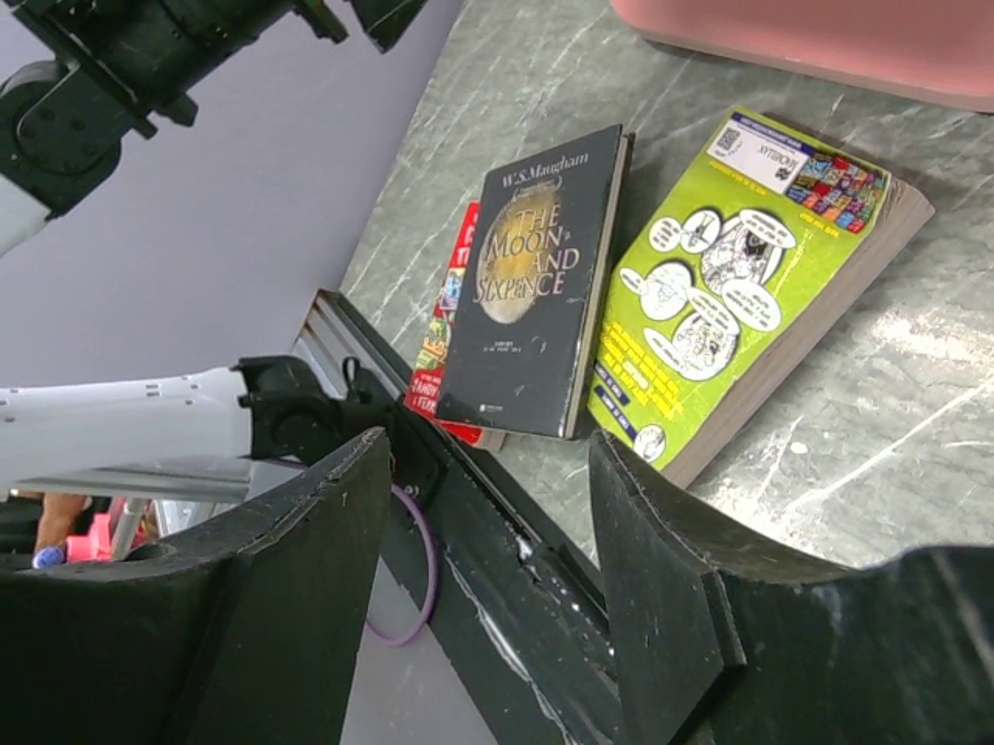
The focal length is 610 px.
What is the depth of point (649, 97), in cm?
44.9
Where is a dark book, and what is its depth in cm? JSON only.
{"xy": [536, 270], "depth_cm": 43.8}
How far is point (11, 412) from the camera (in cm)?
40.6
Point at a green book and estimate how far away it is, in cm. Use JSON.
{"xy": [778, 225], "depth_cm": 32.0}
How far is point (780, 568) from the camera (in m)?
0.067
